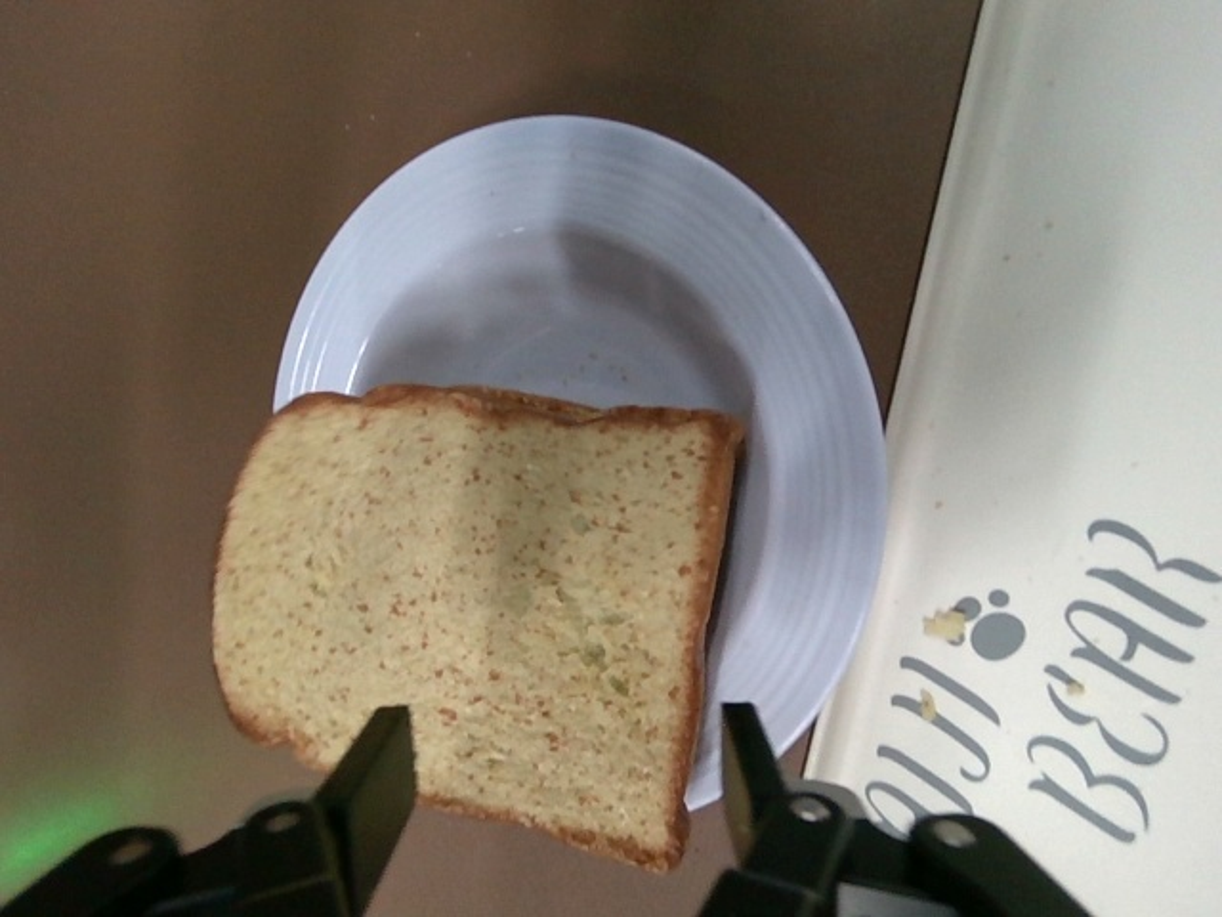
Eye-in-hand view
(1) Judging by the image, how wide do you think the slice located at (489,558) is?
A) 29.4 centimetres B) 13.7 centimetres
Solution: B)
(2) Compare the depth of the plate located at (562,256) and the slice located at (489,558). Which is farther?
A) the plate B) the slice
Solution: A)
(3) Judging from the image, how far is the plate located at (562,256) from the slice located at (489,558)?
A) 17.1 centimetres B) 10.0 centimetres
Solution: B)
